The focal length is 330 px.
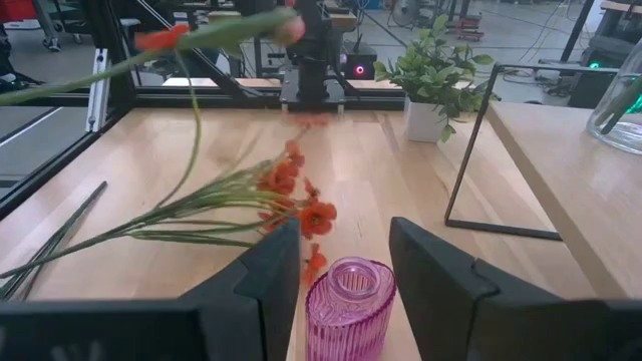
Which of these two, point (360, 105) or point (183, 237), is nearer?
point (183, 237)

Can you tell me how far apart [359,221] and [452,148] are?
0.238 meters

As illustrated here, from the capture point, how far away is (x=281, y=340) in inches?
2.64

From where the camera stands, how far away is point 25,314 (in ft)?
0.115

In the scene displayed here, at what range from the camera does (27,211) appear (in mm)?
368

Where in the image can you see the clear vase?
(620, 104)

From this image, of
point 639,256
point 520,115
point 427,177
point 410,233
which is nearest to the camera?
point 410,233

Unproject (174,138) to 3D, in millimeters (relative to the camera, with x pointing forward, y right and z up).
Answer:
(519, -234, 65)

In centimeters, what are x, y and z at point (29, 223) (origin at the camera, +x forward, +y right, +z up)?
(35.1, -31.7, -4.8)

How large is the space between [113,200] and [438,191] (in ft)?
1.327

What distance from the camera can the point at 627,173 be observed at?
18.7cm

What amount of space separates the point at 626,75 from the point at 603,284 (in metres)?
0.166

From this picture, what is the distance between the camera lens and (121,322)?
0.116 feet

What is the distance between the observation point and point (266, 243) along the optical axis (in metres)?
0.083

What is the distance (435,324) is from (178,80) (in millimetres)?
817

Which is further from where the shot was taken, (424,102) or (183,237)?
(424,102)

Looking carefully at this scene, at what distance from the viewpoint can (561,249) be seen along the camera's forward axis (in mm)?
341

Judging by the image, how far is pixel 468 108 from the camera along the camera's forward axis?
0.475 meters
